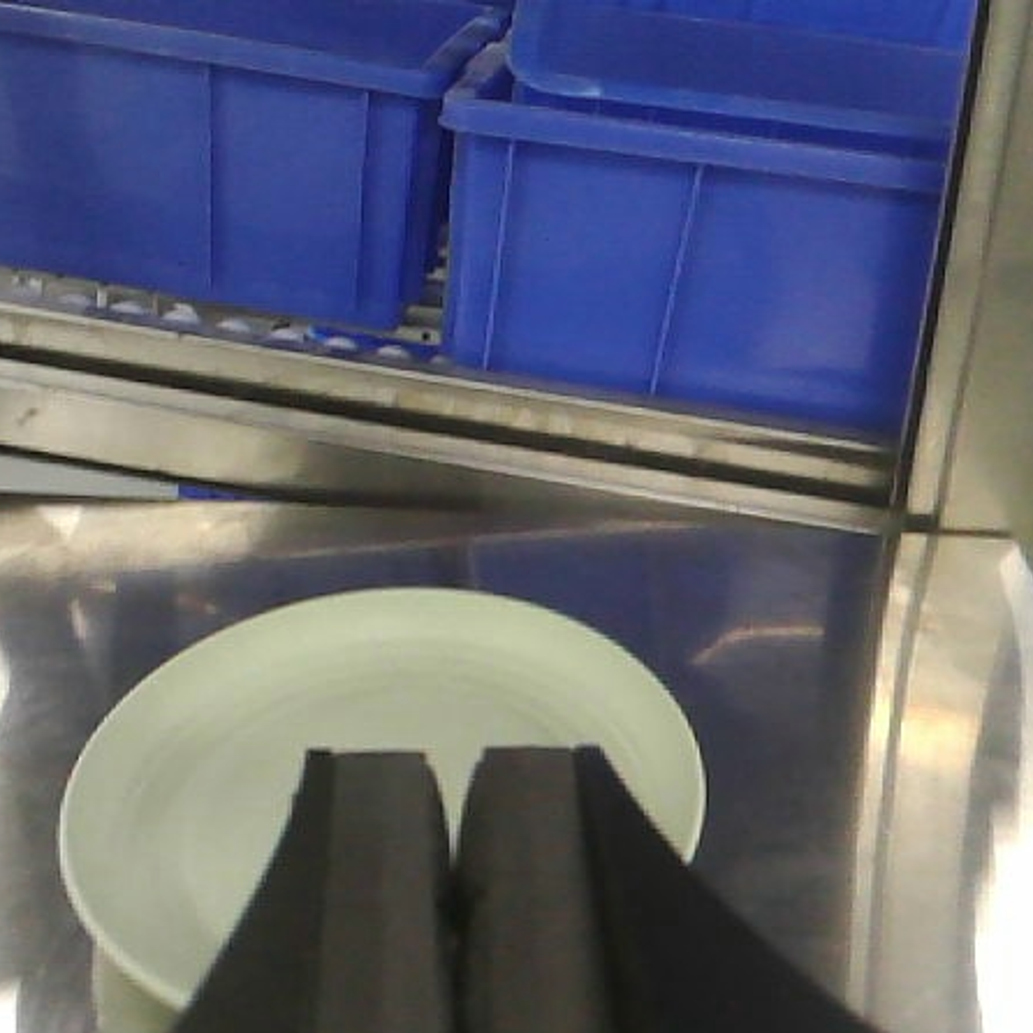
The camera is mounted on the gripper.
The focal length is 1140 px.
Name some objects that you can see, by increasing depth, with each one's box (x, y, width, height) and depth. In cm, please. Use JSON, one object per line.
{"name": "pale green plate", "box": [60, 588, 644, 420], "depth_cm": 42.4}
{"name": "blue plastic crate", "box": [442, 49, 503, 386], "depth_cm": 62.8}
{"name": "blue plastic crate", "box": [512, 0, 454, 139], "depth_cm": 72.2}

